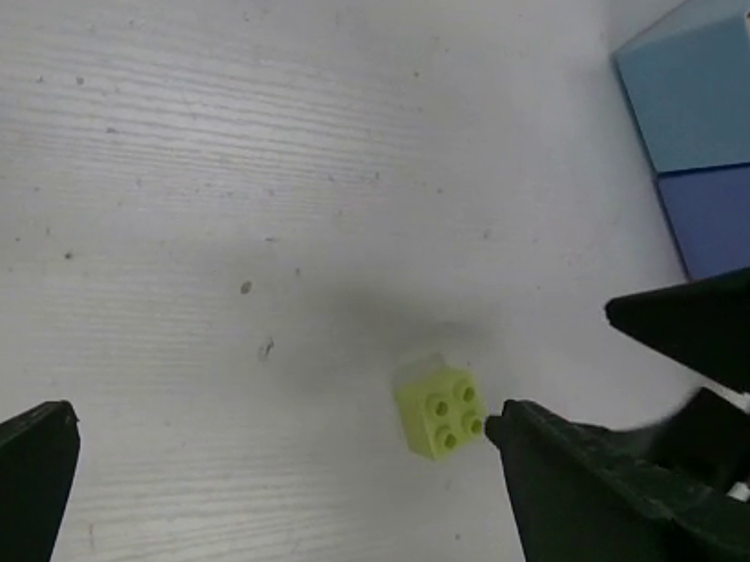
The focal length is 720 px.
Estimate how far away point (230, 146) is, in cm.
28.4
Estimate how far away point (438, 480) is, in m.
0.349
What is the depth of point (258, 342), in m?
0.297
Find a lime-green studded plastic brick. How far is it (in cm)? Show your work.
Pixel: (442, 409)
Edge pixels: (405, 429), (479, 397)
Apparent span = sqrt((479 - 405)^2 + (429 - 397)^2) = 81 px
Physical span: about 3.7 cm
Depth = focal length * physical span / apparent span = 720 * 3.7 / 81 = 32.9 cm
